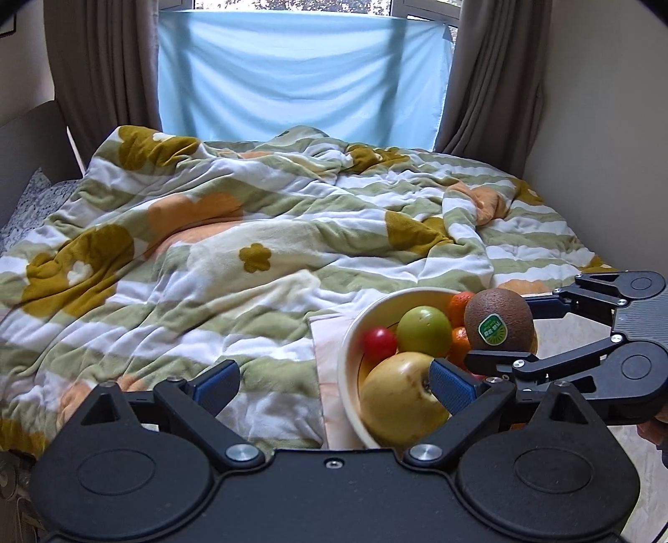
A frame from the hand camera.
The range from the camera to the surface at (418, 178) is 92.0 cm.
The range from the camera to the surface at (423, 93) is 119.5 cm.
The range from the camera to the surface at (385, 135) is 133.0 cm.
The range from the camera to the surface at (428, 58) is 106.5 cm.
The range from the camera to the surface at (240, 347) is 48.0 cm.
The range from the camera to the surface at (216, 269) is 55.5 cm.
